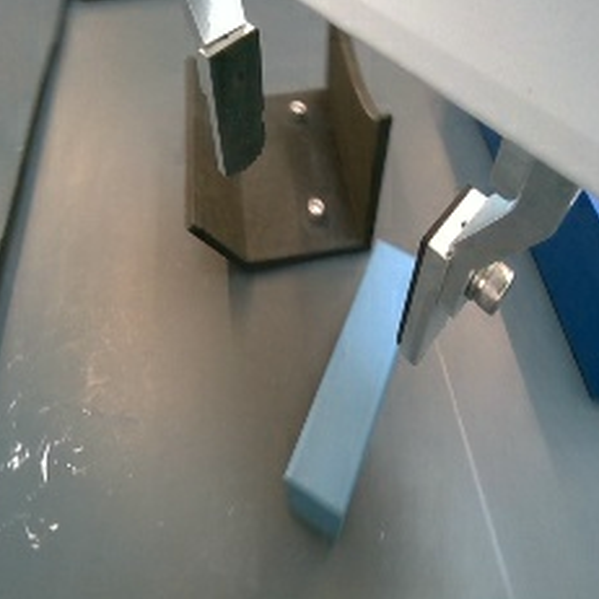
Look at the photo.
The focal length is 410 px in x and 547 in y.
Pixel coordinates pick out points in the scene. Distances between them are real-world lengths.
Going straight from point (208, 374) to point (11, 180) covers 17.4 centimeters.
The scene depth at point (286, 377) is 21.5 centimeters.
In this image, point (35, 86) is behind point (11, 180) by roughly 4.4 centimeters.
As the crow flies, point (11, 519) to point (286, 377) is 13.8 centimeters.
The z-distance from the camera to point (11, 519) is 18.5 centimeters.
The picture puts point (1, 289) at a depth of 24.2 centimeters.
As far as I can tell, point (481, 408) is 20.7 centimeters from the camera.
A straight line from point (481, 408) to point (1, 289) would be 27.9 centimeters long.
